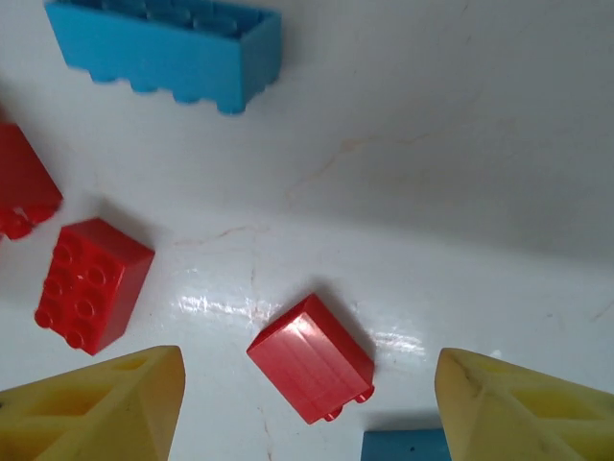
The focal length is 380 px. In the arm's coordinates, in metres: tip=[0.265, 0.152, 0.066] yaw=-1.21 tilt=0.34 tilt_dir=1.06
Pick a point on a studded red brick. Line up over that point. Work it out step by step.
Studded red brick: at (91, 283)
Where the gripper would land: (341, 289)
Gap right in the image ≈ -0.096 m
Gap up in the image ≈ 0.001 m
Image right, in the arm's axes = (cos(yaw), sin(yaw)) = (cos(-1.21), sin(-1.21)) = (0.353, -0.936)
Image up, in the arm's axes = (-sin(yaw), cos(yaw)) = (0.936, 0.353)
Move = gap right · image right + gap up · image up = -0.096 · (0.353, -0.936) + 0.001 · (0.936, 0.353) = (-0.033, 0.090) m
Target = tip + move = (0.265, 0.152) + (-0.033, 0.090) = (0.232, 0.242) m
Distance to move = √((-0.033)² + 0.090²) = 0.096 m
Lined up before the move (within 0.02 m)? 0.096 ≥ 0.02, so no
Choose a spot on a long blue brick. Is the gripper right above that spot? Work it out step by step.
Long blue brick: at (163, 43)
Where the gripper would land: (341, 289)
Gap right in the image ≈ -0.047 m
Gap up in the image ≈ 0.082 m
Image right, in the arm's axes = (cos(yaw), sin(yaw)) = (cos(-1.21), sin(-1.21)) = (0.353, -0.936)
Image up, in the arm's axes = (-sin(yaw), cos(yaw)) = (0.936, 0.353)
Move = gap right · image right + gap up · image up = -0.047 · (0.353, -0.936) + 0.082 · (0.936, 0.353) = (0.060, 0.073) m
Target = tip + move = (0.265, 0.152) + (0.060, 0.073) = (0.325, 0.225) m
Distance to move = √(0.060² + 0.073²) = 0.094 m
Lined up (within 0.02 m)? 0.094 ≥ 0.02, so no
